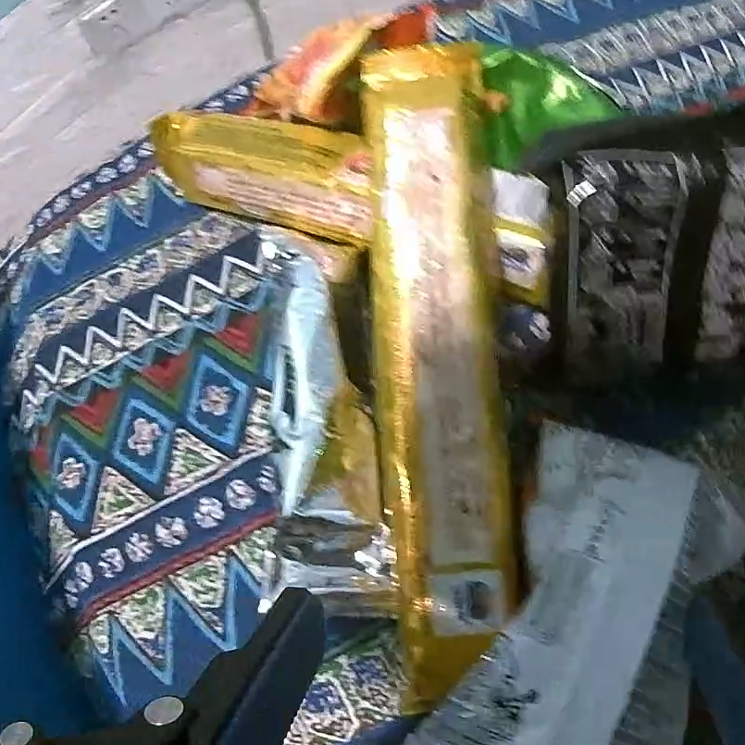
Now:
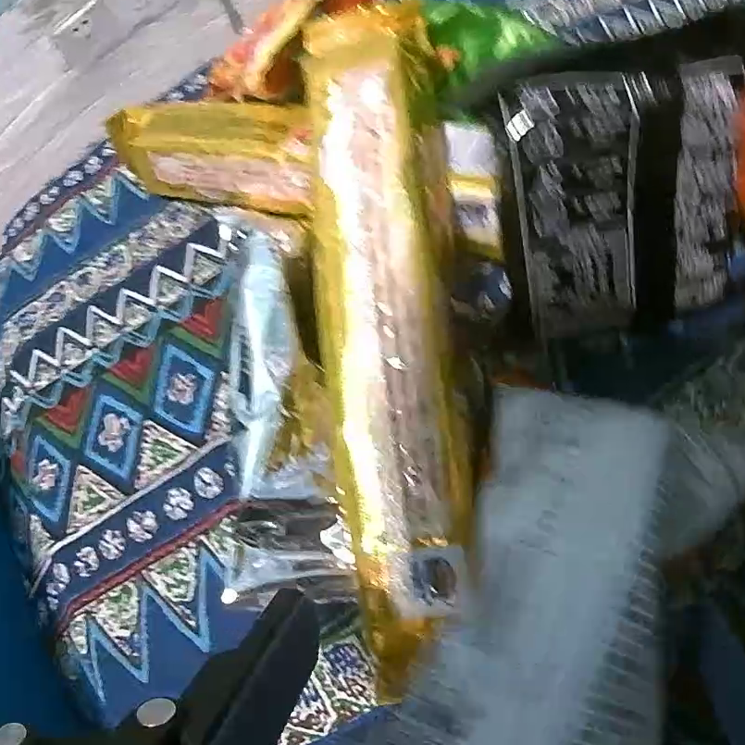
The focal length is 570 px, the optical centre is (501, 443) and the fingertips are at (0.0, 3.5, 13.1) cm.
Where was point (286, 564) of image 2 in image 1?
[322, 579]
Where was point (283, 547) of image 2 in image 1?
[321, 563]
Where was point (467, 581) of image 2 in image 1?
[505, 603]
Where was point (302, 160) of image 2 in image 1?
[354, 190]
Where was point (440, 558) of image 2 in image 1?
[480, 581]
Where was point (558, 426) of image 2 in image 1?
[605, 463]
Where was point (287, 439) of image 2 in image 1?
[329, 460]
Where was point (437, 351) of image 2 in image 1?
[485, 390]
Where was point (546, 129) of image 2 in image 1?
[603, 197]
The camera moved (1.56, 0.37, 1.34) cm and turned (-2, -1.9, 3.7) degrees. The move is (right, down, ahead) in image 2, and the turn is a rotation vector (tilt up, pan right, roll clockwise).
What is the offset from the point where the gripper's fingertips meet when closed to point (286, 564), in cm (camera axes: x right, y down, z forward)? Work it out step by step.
In image 1: (322, 579)
Lens distortion: too large to triangulate
Estimated depth ≈ 15.5 cm
Right of the camera ≈ -6.3 cm
Down from the camera ≈ 3.5 cm
Offset = (right, down, depth) - fingertips = (-6.3, 3.5, 15.5) - (0.0, 3.5, 13.1) = (-6.3, 0.0, 2.4) cm
If I closed now, would that point be between the fingertips? no
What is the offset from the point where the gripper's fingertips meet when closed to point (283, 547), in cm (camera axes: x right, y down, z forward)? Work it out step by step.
In image 1: (321, 563)
Lens distortion: significant, but it mostly cancels in the depth
Without the rotation = (321, 563) rotated by (2, 1.9, -3.7) degrees = (350, 552)
Shift in x = 350 - 283 = 67 px
Pixels from centre = 350 - 501 = -151 px
Depth = (focal length * move right - pixels from centre * move ahead) / shift = (570 * 1.56 - (-151) * 1.34) / 67 = (889.2 - (-202.34)) / 67 = 1091.54 / 67 = 16.3 cm
Right of the camera ≈ -6.6 cm
Down from the camera ≈ 3.2 cm
Offset = (right, down, depth) - fingertips = (-6.6, 3.2, 16.3) - (0.0, 3.5, 13.1) = (-6.6, -0.3, 3.2) cm
If I closed now, would that point be between the fingertips? no
